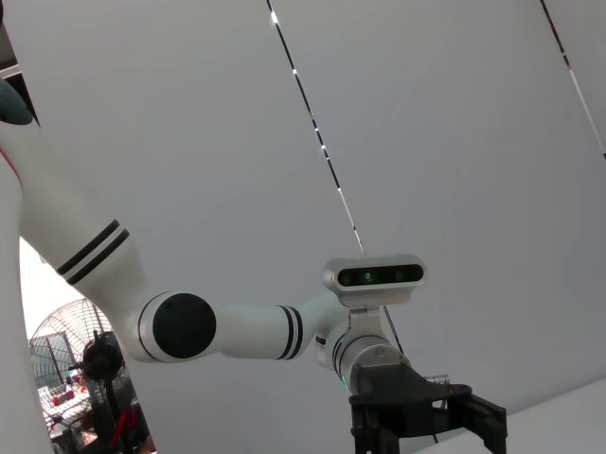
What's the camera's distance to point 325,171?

92.6 centimetres

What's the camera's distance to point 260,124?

92.5 centimetres

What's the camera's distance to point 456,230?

92.9 centimetres

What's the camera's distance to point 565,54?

94.0 centimetres

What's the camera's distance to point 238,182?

92.0 centimetres

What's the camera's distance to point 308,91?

93.3 centimetres

